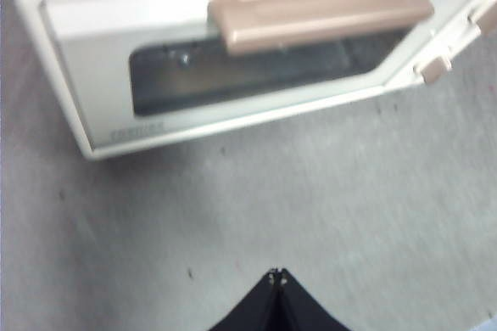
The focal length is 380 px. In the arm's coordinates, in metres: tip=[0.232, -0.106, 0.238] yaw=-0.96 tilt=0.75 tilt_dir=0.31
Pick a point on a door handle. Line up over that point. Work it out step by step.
Door handle: pixel (318, 21)
Going straight down, the gripper lands at: (209, 327)
Gap right in the picture ≈ 0.030 m
Gap up in the picture ≈ 0.149 m
Picture right, in the arm's axes = (cos(yaw), sin(yaw)) = (cos(-0.96), sin(-0.96)) = (0.574, -0.819)
Picture up, in the arm's axes = (-sin(yaw), cos(yaw)) = (0.819, 0.574)
Move = gap right × picture right + gap up × picture up = 0.030 × (0.574, -0.819) + 0.149 × (0.819, 0.574) = (0.139, 0.061) m
New position = tip + move = (0.232, -0.106) + (0.139, 0.061) = (0.371, -0.045) m
Length of the move = √(0.139² + 0.061²) = 0.152 m
Lined up already (within 0.02 m)? 0.152 ≥ 0.02, so no
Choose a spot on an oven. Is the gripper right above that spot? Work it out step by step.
Oven: pixel (102, 18)
Going straight down, the gripper lands at: (209, 327)
Gap right in the picture ≈ -0.076 m
Gap up in the picture ≈ 0.130 m
Picture right, in the arm's axes = (cos(yaw), sin(yaw)) = (cos(-0.96), sin(-0.96)) = (0.574, -0.819)
Picture up, in the arm's axes = (-sin(yaw), cos(yaw)) = (0.819, 0.574)
Move = gap right × picture right + gap up × picture up = -0.076 × (0.574, -0.819) + 0.130 × (0.819, 0.574) = (0.063, 0.137) m
New position = tip + move = (0.232, -0.106) + (0.063, 0.137) = (0.295, 0.031) m
Length of the move = √(0.063² + 0.137²) = 0.151 m
Lined up (within 0.02 m)? 0.151 ≥ 0.02, so no
